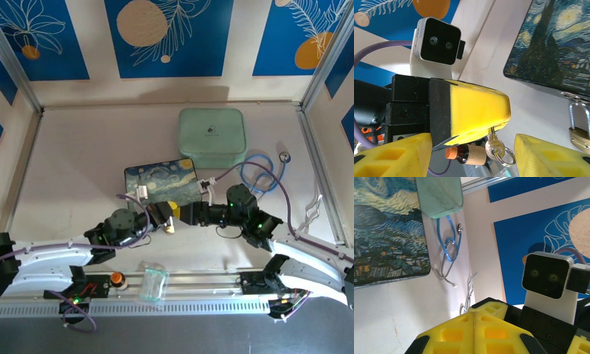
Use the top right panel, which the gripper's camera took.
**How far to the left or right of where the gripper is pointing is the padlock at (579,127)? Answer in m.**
right 0.151 m

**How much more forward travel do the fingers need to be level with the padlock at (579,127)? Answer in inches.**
3.5 in

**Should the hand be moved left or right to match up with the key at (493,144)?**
right

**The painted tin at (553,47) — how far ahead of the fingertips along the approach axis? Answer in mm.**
116 mm

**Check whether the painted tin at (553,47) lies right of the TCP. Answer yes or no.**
yes

